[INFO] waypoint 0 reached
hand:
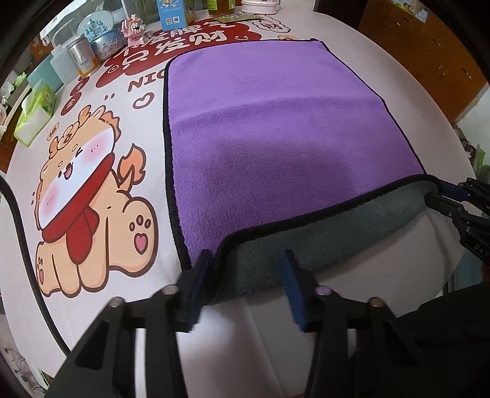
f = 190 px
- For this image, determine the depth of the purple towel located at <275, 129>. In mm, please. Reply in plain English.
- Roughly 163 millimeters from the viewpoint.
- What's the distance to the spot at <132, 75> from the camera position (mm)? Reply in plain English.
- I'd estimate 209 millimeters.
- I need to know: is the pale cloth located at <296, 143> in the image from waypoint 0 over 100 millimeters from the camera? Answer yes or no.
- Yes.
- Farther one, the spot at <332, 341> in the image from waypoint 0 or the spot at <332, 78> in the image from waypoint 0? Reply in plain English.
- I'd go with the spot at <332, 78> in the image from waypoint 0.
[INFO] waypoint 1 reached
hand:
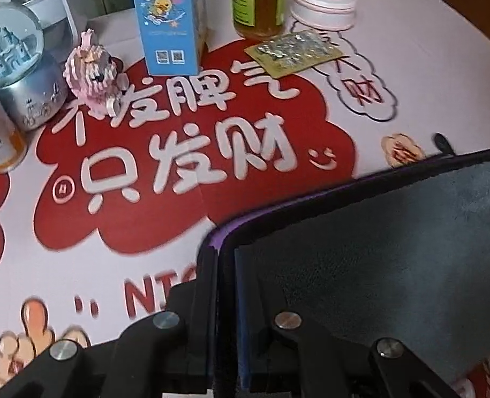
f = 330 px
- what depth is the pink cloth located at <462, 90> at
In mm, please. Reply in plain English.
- 384 millimeters, roughly.
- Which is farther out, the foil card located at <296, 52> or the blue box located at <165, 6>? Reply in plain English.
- That's the foil card.
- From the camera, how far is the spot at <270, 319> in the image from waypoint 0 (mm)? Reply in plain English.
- About 119 millimeters.
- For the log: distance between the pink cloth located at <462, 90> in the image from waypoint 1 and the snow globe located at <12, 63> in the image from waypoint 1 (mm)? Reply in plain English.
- The distance is about 586 millimeters.
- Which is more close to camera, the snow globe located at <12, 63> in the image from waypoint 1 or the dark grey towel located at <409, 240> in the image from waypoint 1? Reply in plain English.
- The dark grey towel is closer.
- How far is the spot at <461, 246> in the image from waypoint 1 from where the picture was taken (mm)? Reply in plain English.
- 169 millimeters, roughly.
